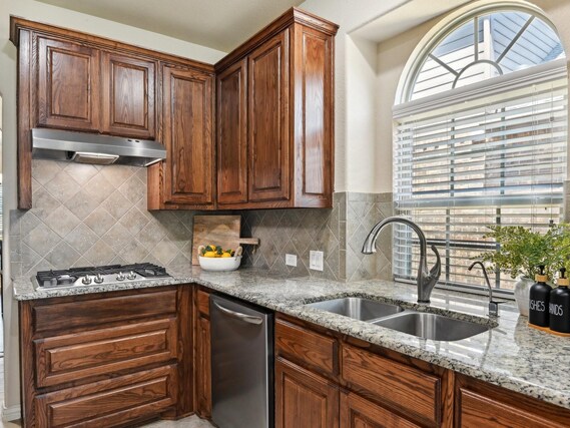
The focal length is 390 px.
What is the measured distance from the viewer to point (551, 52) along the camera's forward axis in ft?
5.74

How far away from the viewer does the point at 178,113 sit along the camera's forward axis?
2789mm

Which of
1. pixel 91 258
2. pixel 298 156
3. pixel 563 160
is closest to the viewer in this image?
pixel 563 160

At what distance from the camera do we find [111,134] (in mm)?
2527

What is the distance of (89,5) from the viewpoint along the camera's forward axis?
2576 mm

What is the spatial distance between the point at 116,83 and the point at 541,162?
2456mm

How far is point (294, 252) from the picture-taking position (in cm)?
270

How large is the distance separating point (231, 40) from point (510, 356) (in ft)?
9.55

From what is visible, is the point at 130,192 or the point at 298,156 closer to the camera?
the point at 298,156

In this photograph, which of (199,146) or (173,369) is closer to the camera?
(173,369)

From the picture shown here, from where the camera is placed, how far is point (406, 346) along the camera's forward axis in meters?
1.24

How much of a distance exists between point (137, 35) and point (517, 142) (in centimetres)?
263

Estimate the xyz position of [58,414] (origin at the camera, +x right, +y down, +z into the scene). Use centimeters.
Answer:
(-121, 107, 205)

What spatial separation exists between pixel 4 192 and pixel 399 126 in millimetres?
2519

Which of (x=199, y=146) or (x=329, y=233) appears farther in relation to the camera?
(x=199, y=146)

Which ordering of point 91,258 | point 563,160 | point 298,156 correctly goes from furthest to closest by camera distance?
point 91,258 > point 298,156 > point 563,160

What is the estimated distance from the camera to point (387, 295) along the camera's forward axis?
6.45 ft

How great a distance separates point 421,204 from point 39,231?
2.44 metres

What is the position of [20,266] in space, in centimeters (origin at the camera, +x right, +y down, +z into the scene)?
(-171, 34, 247)

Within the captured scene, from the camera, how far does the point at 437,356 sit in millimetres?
1156

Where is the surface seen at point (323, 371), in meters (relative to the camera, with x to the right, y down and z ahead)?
(0.15, 0.64, 1.59)

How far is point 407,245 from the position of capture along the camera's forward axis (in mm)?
2339

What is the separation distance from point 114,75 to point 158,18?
0.58 meters
